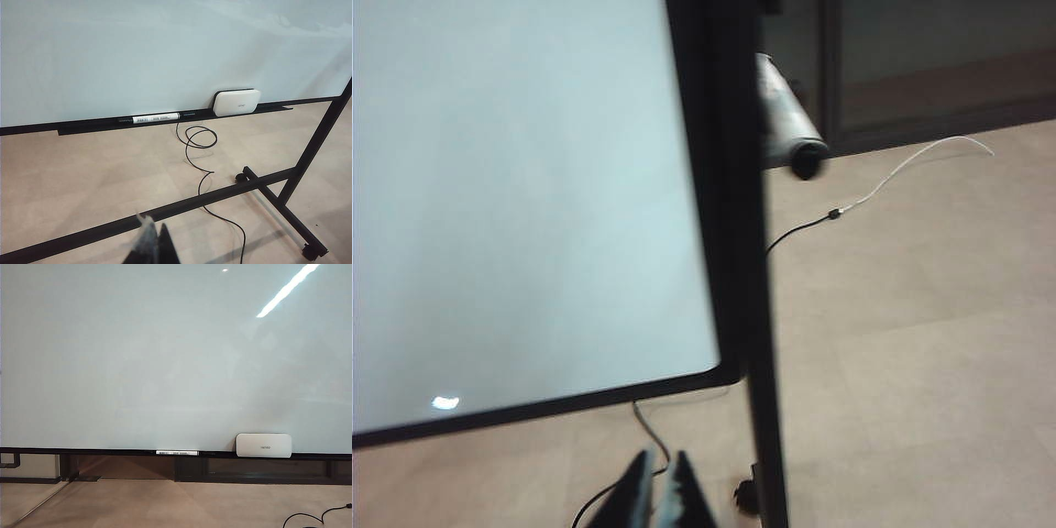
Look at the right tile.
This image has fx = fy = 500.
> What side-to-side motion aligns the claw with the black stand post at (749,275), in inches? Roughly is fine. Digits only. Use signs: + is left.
-1
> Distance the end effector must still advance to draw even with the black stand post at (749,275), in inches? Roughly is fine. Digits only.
7
